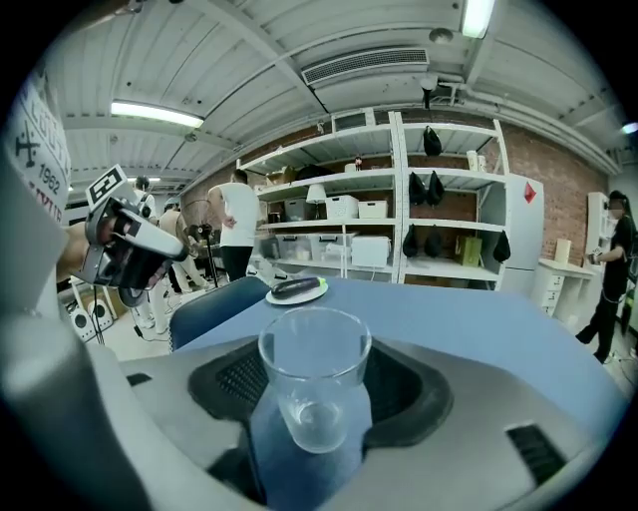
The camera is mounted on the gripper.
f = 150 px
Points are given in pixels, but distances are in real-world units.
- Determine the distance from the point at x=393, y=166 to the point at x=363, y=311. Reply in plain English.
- The actual distance between the point at x=393, y=166 and the point at x=363, y=311 is close to 1.88 m.
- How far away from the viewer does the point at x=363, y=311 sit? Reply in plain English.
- The point at x=363, y=311 sits 0.31 m from the camera.
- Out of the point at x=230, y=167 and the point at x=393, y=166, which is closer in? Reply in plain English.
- The nearer to the camera, of the point at x=230, y=167 and the point at x=393, y=166, is the point at x=393, y=166.
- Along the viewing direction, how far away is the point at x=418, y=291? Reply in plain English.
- The distance between the lens and the point at x=418, y=291 is 0.38 m.
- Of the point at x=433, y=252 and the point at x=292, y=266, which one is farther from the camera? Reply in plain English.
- Of the point at x=292, y=266 and the point at x=433, y=252, the camera is farther from the point at x=292, y=266.
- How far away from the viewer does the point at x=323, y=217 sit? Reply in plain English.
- The point at x=323, y=217 has a depth from the camera of 1.63 m.
